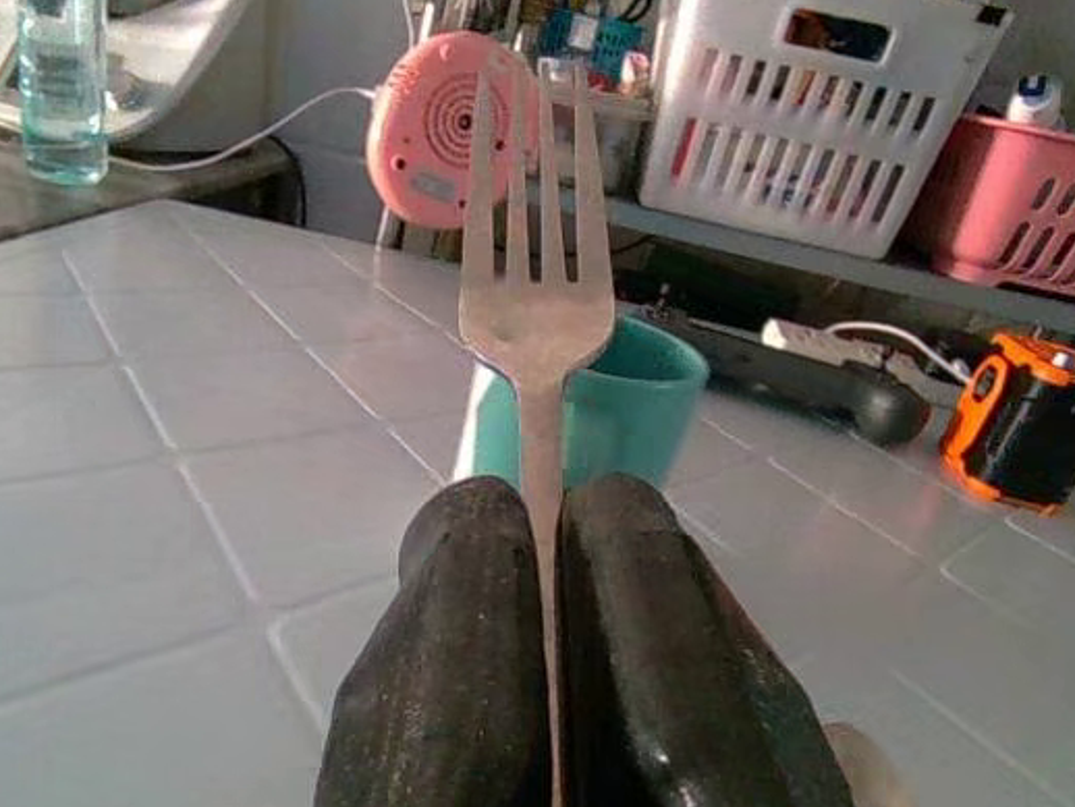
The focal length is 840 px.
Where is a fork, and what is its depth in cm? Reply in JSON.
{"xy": [538, 332], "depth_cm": 12.3}
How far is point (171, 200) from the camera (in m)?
0.799
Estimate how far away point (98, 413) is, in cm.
36.9
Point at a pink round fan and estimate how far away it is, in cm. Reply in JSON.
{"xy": [436, 125], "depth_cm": 66.5}
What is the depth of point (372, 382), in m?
0.461
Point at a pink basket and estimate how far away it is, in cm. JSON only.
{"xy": [1036, 189], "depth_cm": 65.0}
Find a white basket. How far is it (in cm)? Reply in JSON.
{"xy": [818, 108], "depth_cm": 65.2}
